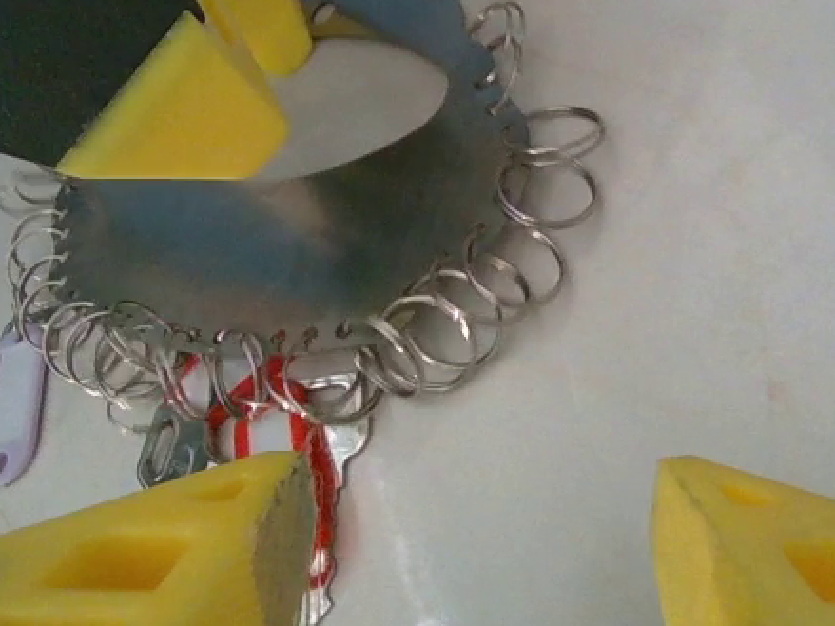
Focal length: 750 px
If the pale-headed key at 8,410 were nudged away from the picture's centre line, which way would it travel, right or left?
=> left
Would you agree or disagree with calling it a mistake to say the pale-headed key at 8,410 is left of the gripper from the camera's view?
=> disagree
If the gripper moved right, as seen from its wrist camera, would that carry it toward the red-headed key at 257,432?
=> no
